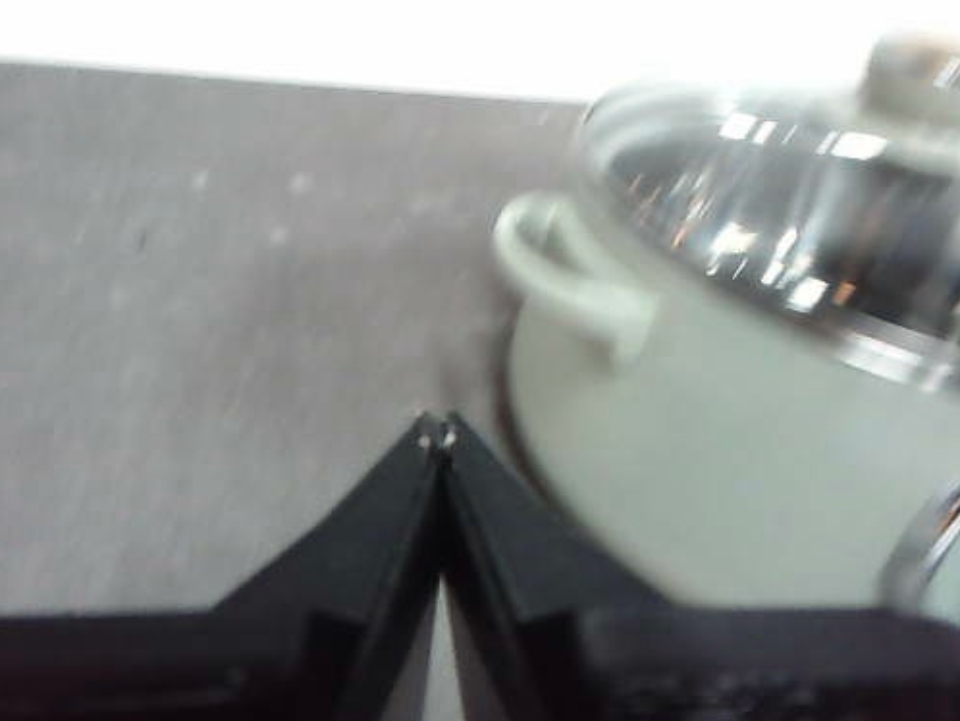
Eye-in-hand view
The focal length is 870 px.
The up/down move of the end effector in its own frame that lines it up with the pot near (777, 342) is 3.7 centimetres down.
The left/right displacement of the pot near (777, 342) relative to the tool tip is 9.7 centimetres right.
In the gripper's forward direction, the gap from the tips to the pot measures 11.3 centimetres.
